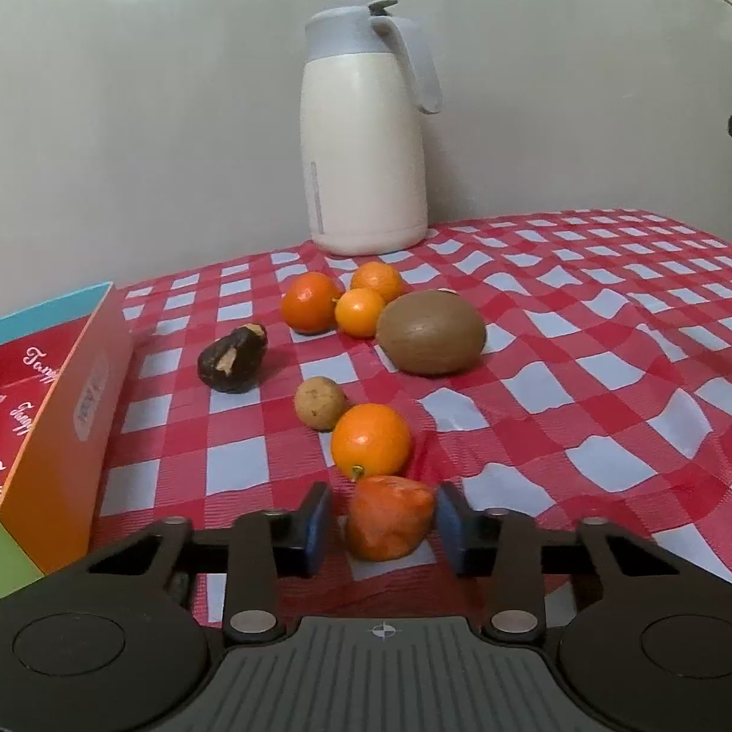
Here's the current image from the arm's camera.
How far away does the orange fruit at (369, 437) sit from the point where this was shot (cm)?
17.2 centimeters
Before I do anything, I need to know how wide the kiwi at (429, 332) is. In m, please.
0.059 meters
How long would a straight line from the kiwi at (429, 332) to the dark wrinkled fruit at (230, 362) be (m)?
0.109 meters
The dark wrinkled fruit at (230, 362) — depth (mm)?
235 millimeters
